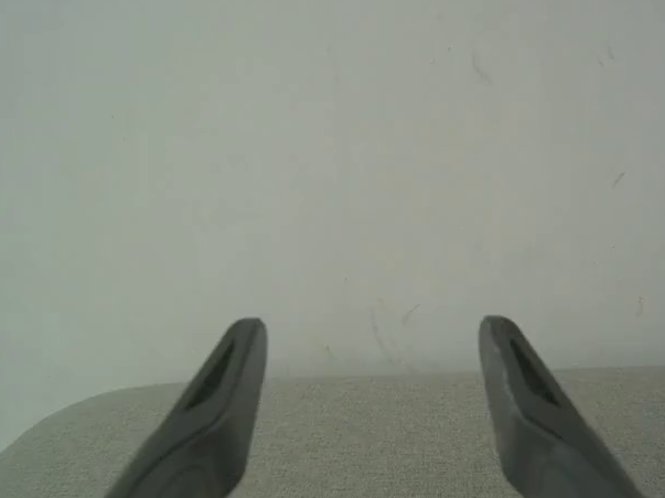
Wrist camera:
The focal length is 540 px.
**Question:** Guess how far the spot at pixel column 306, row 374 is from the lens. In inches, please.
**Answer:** I'd estimate 24.7 in.

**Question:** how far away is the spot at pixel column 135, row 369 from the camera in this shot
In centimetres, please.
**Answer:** Maybe 67.8 cm.

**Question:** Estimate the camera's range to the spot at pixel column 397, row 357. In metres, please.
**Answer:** The spot at pixel column 397, row 357 sits about 0.592 m away.

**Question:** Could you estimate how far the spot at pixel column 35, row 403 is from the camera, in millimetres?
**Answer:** Around 736 mm.

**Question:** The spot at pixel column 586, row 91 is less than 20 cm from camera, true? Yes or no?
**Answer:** no

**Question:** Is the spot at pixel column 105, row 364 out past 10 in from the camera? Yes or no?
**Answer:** yes

